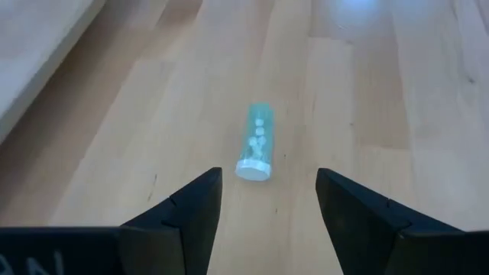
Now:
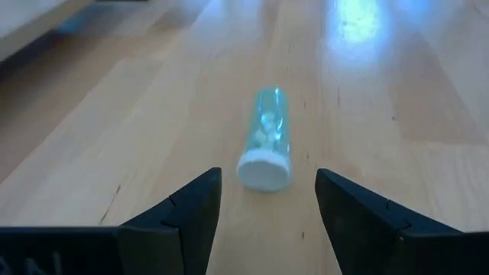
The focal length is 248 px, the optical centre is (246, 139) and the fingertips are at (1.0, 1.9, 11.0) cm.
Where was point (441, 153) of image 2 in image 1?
[381, 156]
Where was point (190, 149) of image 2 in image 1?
[202, 148]
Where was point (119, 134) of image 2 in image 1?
[148, 134]
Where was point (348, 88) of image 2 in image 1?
[322, 94]
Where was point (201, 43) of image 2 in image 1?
[204, 43]
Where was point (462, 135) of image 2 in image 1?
[399, 142]
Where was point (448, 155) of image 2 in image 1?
[385, 158]
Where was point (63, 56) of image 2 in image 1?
[88, 52]
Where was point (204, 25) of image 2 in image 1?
[205, 20]
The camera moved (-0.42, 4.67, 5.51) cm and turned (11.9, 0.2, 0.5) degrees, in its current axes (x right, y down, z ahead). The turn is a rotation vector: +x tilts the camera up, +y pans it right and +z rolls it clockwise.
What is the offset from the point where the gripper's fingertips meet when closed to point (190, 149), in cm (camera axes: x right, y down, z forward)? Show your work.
Same point in image 1: (202, 148)
Lens distortion: small
Without the rotation = (202, 148) rotated by (-11.9, -0.2, -0.5) degrees = (200, 201)
Disparity in y = 201 - 149 = 52 px
Pixels from centre = 201 - 139 = 62 px
Depth = (focal length * move down - pixels from centre * move ahead) / disparity = (248 * 4.67 - 62 * 5.51) / 52 = (1158.16 - 341.62) / 52 = 816.54 / 52 = 15.7 cm
Right of the camera = (x - centre x) * depth / focal length = (190 - 246) * 15.7 / 248 = -3.5 cm
Down from the camera = (y - centre y) * depth / focal length = (149 - 139) * 15.7 / 248 = 0.6 cm
From the fingertips = (right, down, depth) - fingertips = (-3.5, 0.6, 15.7) - (1.0, 1.9, 11.0) = (-4.5, -1.3, 4.7) cm
Between the fingers? no
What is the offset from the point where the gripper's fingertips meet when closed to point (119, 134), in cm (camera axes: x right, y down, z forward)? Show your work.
Same point in image 1: (148, 134)
Lens distortion: small
Without the rotation = (148, 134) rotated by (-11.9, -0.2, -0.5) degrees = (145, 187)
Disparity in y = 187 - 134 = 53 px
Pixels from centre = 187 - 139 = 48 px
Depth = (focal length * move down - pixels from centre * move ahead) / disparity = (248 * 4.67 - 48 * 5.51) / 53 = (1158.16 - 264.48) / 53 = 893.68 / 53 = 16.9 cm
Right of the camera = (x - centre x) * depth / focal length = (119 - 246) * 16.9 / 248 = -8.7 cm
Down from the camera = (y - centre y) * depth / focal length = (134 - 139) * 16.9 / 248 = -0.3 cm
From the fingertips = (right, down, depth) - fingertips = (-8.7, -0.3, 16.9) - (1.0, 1.9, 11.0) = (-9.7, -2.2, 5.9) cm
Between the fingers? no
